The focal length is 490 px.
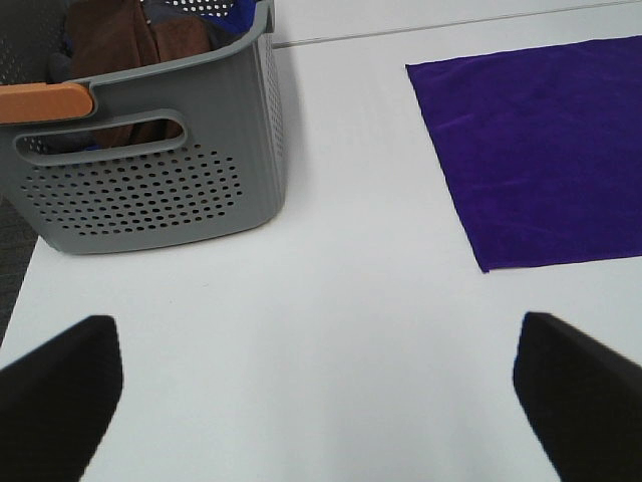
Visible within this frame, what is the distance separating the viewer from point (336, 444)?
0.340 m

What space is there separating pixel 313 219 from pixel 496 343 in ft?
0.640

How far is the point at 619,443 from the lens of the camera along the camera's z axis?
85mm

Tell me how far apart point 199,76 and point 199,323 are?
0.201 meters

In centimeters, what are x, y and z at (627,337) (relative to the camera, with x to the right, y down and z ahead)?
(23.0, 8.9, 37.4)

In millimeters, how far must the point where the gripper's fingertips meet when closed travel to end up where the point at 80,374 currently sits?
52

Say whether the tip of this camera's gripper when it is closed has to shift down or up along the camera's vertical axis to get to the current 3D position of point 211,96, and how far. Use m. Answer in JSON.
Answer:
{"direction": "up", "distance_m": 0.115}

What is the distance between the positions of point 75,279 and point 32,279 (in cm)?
4.1

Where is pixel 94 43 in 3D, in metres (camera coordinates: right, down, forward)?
(-0.238, -0.186, 0.531)

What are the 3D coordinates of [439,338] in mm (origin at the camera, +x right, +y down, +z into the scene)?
(93, 93, 385)

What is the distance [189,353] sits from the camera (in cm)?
39.5

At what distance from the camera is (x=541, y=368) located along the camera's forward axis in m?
0.110

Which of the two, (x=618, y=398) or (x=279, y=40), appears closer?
(x=618, y=398)

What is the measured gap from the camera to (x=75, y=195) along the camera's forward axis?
1.296ft

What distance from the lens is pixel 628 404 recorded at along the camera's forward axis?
8.3 cm

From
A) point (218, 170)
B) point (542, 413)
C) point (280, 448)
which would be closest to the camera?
point (542, 413)

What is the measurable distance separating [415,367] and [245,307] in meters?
0.147

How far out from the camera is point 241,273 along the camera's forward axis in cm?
44.2

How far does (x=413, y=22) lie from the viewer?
706mm

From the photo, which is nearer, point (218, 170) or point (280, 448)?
point (280, 448)

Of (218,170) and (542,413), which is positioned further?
(218,170)

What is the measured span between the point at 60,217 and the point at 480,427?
0.363 meters

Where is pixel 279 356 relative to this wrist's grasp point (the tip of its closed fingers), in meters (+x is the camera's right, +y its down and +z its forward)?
(-0.031, 0.076, 0.265)

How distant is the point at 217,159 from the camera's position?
38.8 centimetres

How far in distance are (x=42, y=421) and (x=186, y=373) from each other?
12.27 inches

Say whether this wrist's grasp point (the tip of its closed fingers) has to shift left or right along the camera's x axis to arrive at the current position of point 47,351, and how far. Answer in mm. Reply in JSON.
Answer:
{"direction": "left", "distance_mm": 52}

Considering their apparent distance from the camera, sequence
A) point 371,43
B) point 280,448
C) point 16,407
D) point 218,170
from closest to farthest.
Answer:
point 16,407 → point 280,448 → point 218,170 → point 371,43
